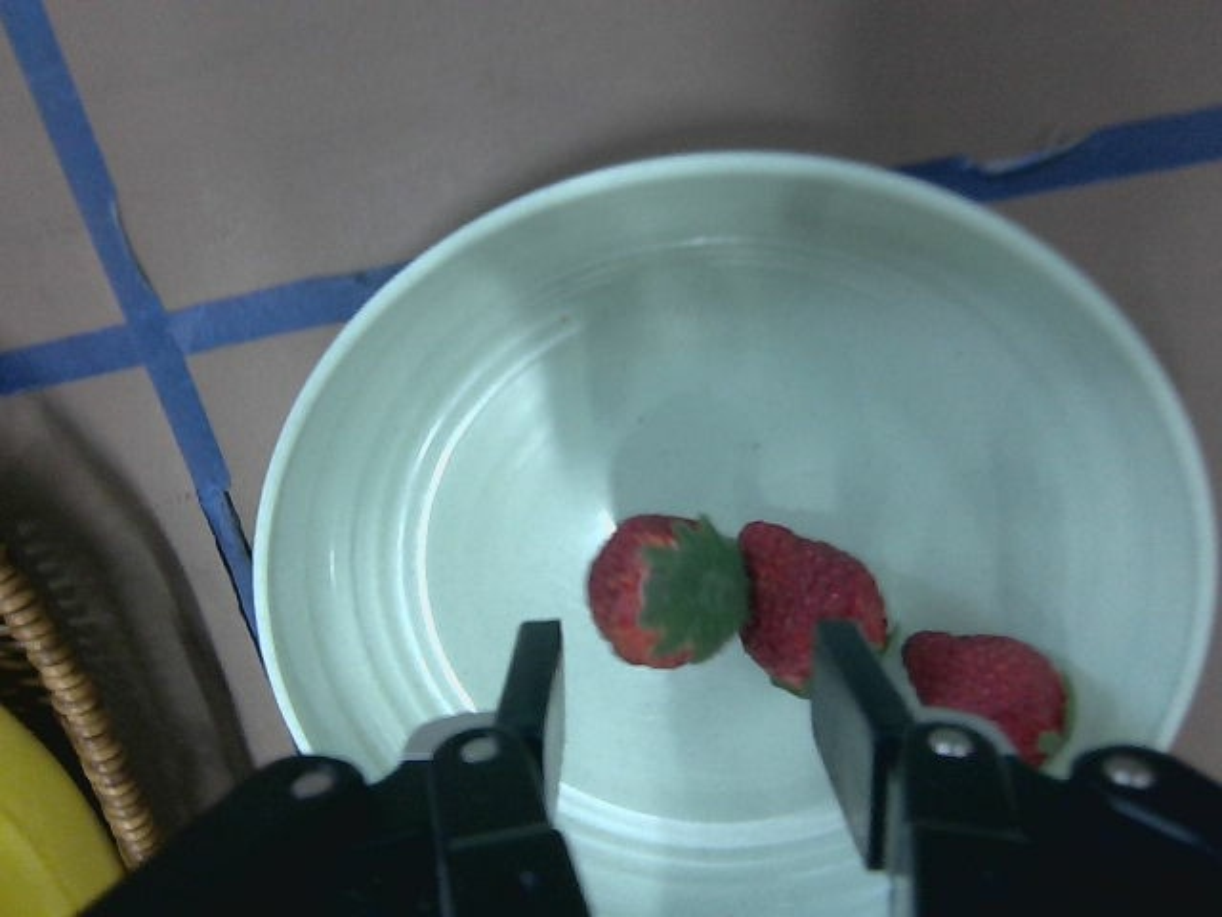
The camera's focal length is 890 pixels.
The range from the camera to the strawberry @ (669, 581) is 18 cm.
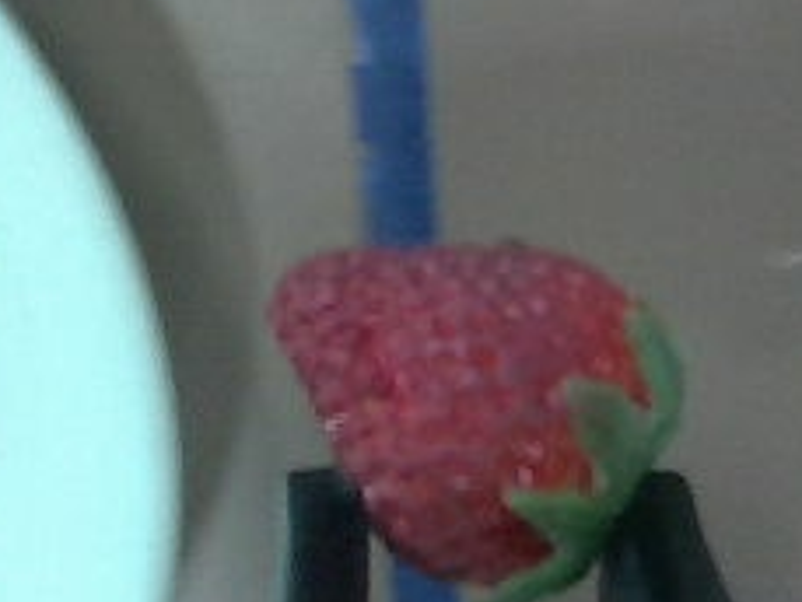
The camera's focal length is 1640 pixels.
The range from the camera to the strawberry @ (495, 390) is 16 cm.
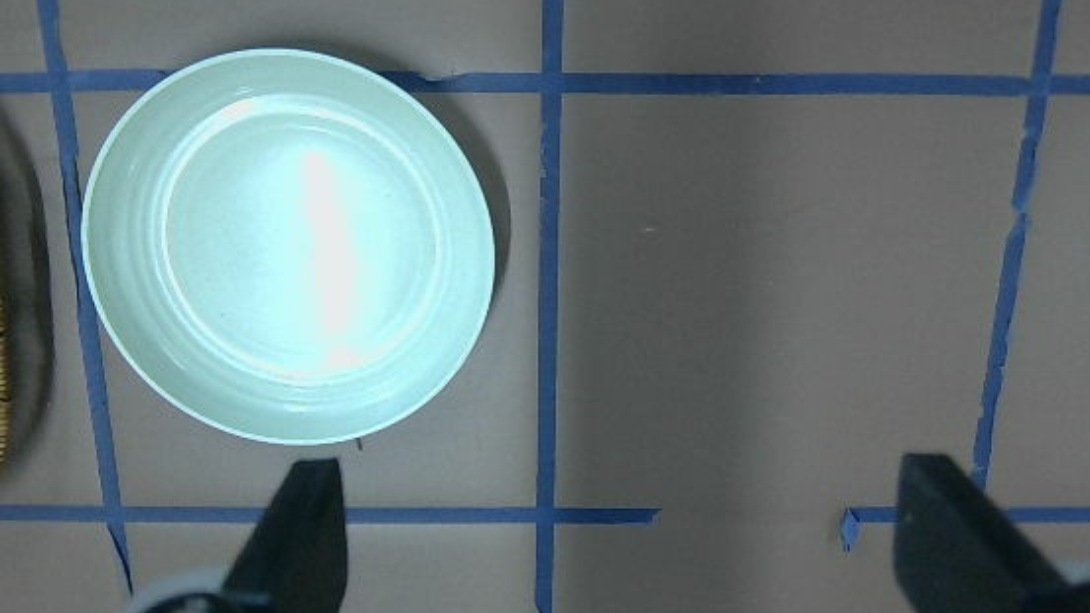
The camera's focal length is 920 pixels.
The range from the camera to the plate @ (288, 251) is 46 cm.
